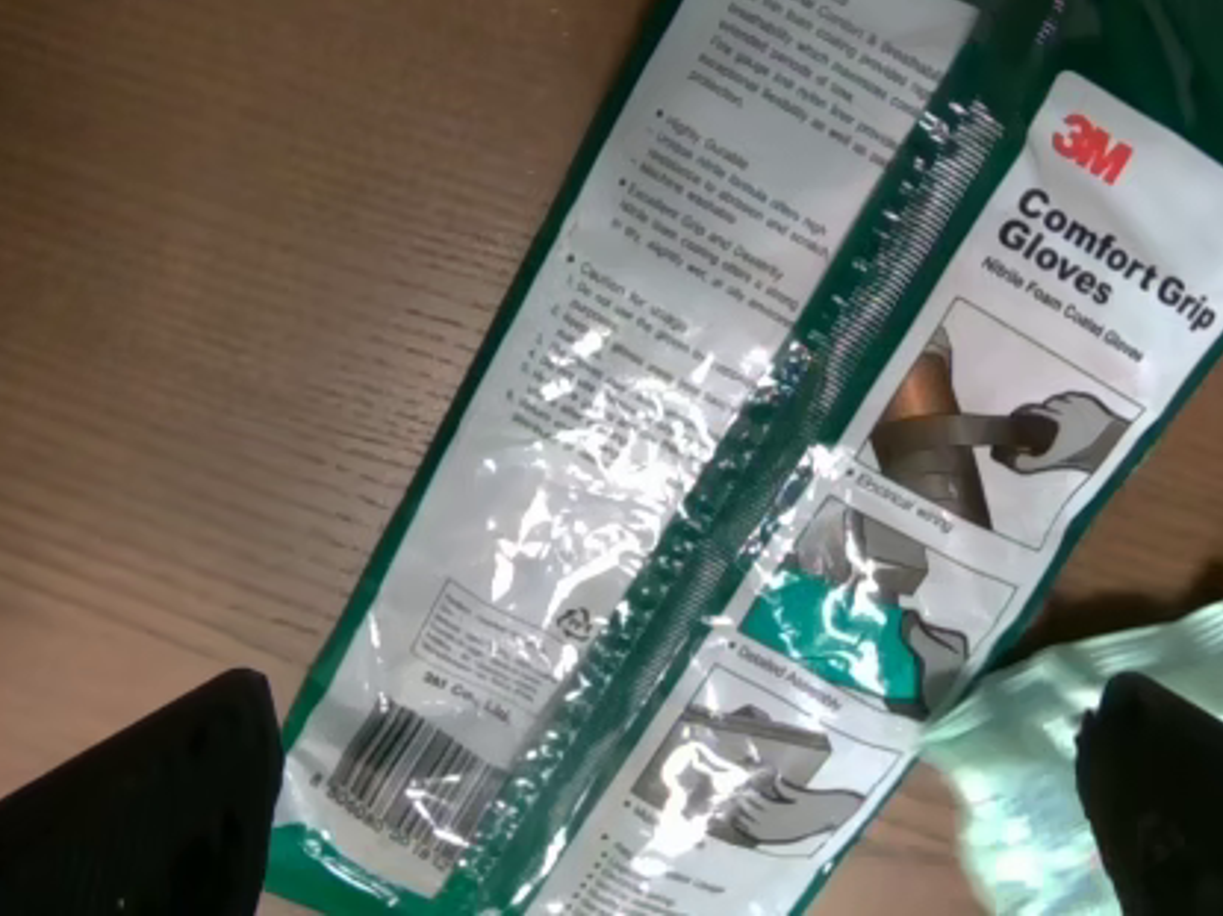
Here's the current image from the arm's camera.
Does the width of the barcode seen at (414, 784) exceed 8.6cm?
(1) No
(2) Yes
(1)

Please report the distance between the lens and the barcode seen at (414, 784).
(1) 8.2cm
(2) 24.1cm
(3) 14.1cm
(2)

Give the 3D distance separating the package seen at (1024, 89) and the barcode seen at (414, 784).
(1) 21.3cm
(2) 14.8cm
(1)

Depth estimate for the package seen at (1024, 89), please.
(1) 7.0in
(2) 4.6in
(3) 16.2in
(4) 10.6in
(1)

